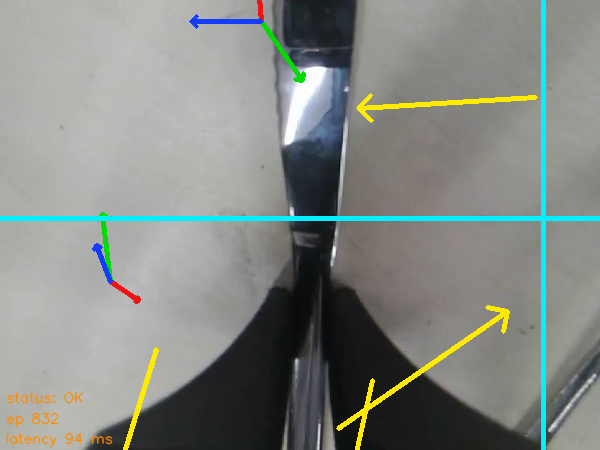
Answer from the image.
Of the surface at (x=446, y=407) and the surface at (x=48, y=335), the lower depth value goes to the surface at (x=446, y=407).
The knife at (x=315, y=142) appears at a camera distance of 104 mm.
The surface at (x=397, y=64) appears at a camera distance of 98 mm.
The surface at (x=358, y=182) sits 109 mm from the camera.
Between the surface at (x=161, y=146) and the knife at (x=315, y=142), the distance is 37 mm.
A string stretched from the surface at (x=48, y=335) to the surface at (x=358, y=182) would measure 99 mm.
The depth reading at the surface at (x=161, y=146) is 110 mm.
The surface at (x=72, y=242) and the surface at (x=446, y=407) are 99 mm apart.
